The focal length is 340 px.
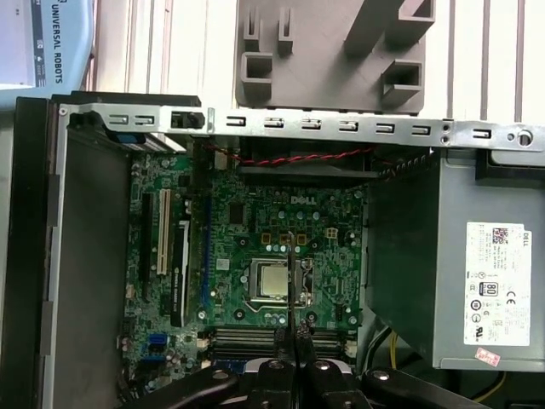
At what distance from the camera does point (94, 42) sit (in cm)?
36.7

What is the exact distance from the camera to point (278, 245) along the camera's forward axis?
0.35 meters

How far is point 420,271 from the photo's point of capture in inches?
9.27

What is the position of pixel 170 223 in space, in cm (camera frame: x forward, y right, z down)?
(33.7, -10.2, 1.6)

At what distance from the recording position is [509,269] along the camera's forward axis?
213 millimetres

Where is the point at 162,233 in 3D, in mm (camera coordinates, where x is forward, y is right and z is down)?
(336, -110, 26)

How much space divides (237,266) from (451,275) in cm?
20.5

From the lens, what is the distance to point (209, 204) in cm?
34.5

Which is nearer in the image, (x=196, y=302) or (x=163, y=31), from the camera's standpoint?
(x=196, y=302)

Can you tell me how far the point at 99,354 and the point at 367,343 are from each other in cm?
26.0

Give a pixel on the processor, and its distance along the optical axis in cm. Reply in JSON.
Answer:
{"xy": [268, 281], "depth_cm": 34.5}

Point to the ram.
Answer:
[291, 273]

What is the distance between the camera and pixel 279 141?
20.9 cm

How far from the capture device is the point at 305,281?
1.146 feet

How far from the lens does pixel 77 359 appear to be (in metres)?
0.24

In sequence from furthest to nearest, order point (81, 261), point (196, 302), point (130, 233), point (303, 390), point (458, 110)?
point (458, 110)
point (130, 233)
point (196, 302)
point (81, 261)
point (303, 390)

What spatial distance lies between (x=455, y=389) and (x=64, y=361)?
0.37m

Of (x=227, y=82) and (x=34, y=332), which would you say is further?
(x=227, y=82)

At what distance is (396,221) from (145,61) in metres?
0.31
